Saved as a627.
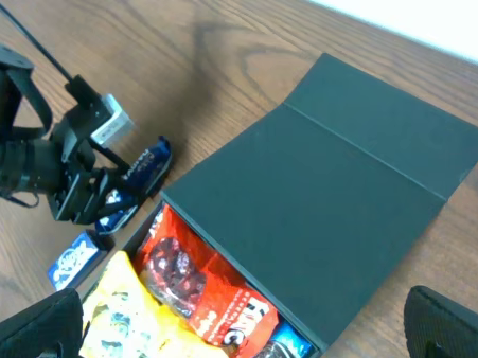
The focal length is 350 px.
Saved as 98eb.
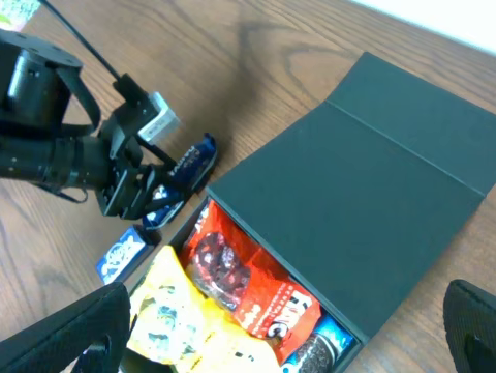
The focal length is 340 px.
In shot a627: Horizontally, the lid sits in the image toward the right.
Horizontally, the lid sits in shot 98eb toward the right.
